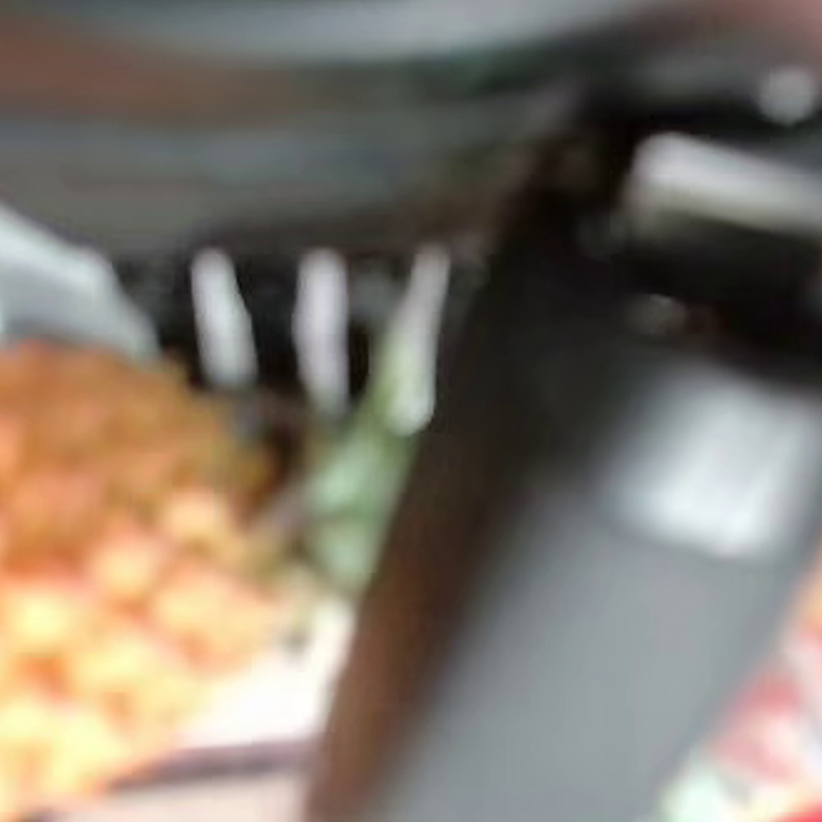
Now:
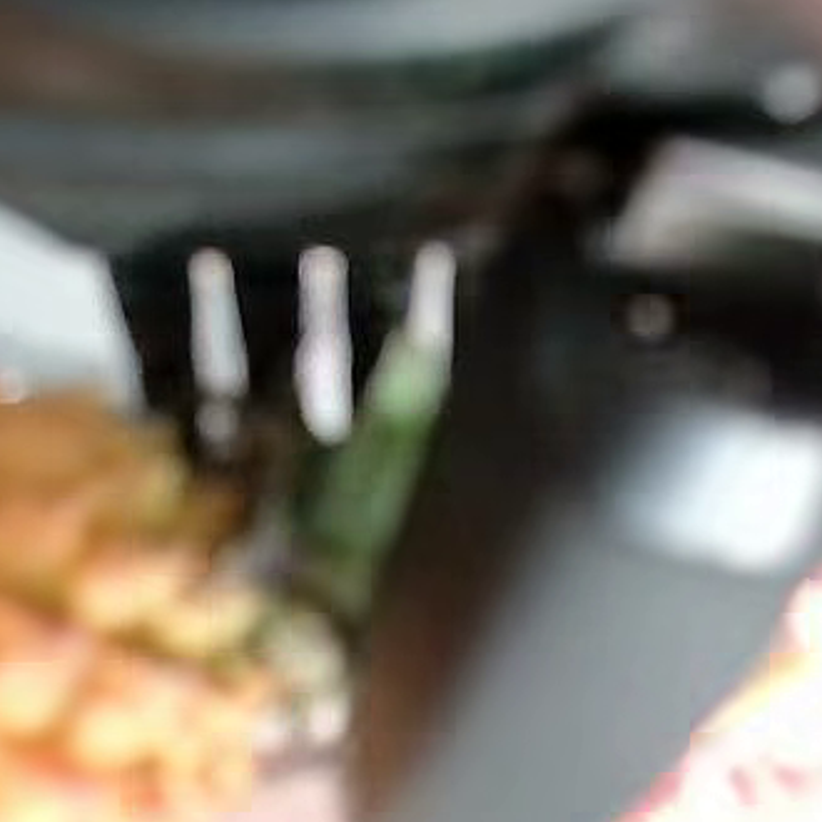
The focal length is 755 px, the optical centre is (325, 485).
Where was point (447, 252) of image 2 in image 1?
on the gripper
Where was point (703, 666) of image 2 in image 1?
on the gripper
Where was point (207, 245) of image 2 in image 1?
on the gripper
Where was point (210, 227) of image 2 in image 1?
on the gripper
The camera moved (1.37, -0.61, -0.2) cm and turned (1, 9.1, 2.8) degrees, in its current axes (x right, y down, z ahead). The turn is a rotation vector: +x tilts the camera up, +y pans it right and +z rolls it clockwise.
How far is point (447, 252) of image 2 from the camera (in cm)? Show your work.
Same point in image 1: it moves with the camera, so can't triangulate
Estimated depth ≈ 7.3 cm
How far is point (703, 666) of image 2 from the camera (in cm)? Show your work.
Same point in image 1: it moves with the camera, so can't triangulate
Estimated depth ≈ 6.1 cm
